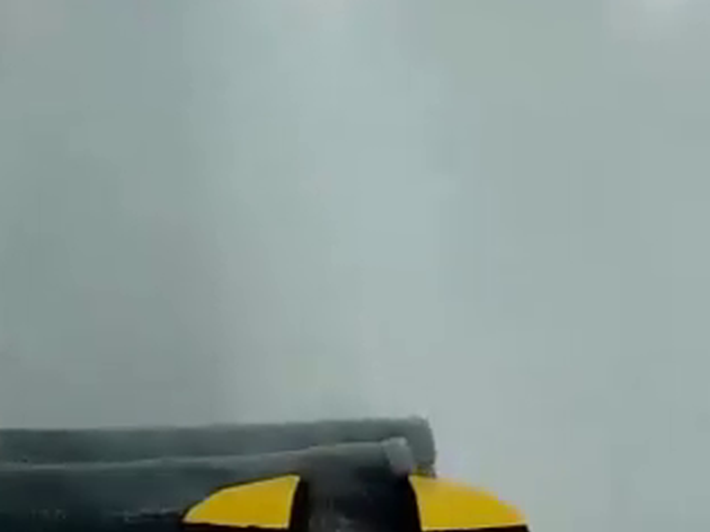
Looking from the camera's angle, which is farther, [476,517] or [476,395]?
[476,395]

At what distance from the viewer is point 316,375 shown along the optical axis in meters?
0.141

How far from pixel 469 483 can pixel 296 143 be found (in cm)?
13.6

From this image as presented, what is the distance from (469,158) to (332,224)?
6.4cm

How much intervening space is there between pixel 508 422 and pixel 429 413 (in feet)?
0.087

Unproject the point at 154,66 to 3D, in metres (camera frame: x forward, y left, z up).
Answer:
(0.194, 0.093, 0.093)

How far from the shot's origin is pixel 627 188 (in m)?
0.188

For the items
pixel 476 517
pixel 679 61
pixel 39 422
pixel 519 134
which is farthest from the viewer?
pixel 679 61

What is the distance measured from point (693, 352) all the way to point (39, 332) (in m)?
0.247

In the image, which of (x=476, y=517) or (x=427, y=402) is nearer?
(x=476, y=517)

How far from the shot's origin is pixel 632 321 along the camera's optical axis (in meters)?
0.160

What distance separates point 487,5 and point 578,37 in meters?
0.058

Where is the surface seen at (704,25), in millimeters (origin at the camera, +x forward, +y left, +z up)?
(290, -305, 208)

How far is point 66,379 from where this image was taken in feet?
0.429

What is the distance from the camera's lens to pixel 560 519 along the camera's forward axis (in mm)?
127

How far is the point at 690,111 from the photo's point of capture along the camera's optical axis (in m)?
0.225

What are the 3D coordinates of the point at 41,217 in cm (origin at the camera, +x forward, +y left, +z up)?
(15.5, 12.1, 1.9)

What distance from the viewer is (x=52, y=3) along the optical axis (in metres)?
0.218

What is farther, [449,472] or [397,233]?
[397,233]

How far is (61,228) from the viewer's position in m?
0.154

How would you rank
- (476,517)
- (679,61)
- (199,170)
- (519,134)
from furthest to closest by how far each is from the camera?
(679,61) > (519,134) > (199,170) > (476,517)

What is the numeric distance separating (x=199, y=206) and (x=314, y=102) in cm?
6.6

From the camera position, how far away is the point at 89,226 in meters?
0.156
